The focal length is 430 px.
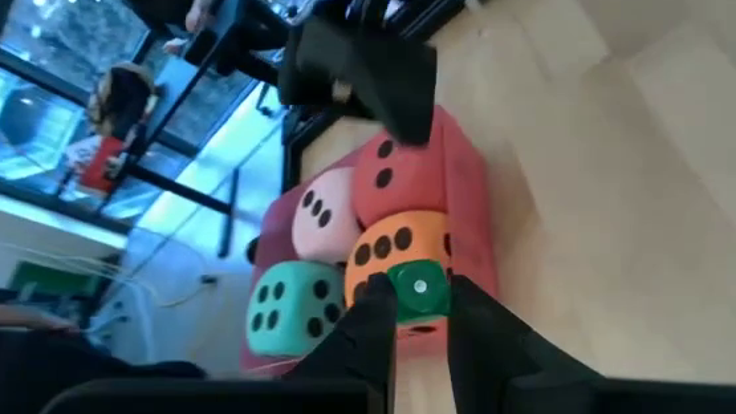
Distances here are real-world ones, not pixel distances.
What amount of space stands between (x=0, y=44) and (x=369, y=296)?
137.94 inches

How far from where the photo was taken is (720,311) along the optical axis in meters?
0.220

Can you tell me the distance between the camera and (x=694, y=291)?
0.759ft

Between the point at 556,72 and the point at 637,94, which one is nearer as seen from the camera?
the point at 637,94

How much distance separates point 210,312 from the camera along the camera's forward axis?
2.299 m

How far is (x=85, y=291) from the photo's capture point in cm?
351.2

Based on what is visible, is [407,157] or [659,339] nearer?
[659,339]

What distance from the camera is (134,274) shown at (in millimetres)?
3543

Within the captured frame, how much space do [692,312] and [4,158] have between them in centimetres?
401.1

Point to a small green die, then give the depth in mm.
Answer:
(419, 292), 105 mm

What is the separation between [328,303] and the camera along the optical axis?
38.6 cm

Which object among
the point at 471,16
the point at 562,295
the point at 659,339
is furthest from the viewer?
the point at 471,16

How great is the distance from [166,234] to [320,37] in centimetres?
355.0

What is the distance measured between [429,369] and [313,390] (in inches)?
12.68

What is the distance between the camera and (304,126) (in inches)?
25.53

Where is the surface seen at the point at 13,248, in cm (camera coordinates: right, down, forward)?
(-267.6, 31.7, 320.4)

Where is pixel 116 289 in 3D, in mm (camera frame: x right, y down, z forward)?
(-2225, 733, 3744)

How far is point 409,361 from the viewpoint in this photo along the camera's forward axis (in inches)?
13.71
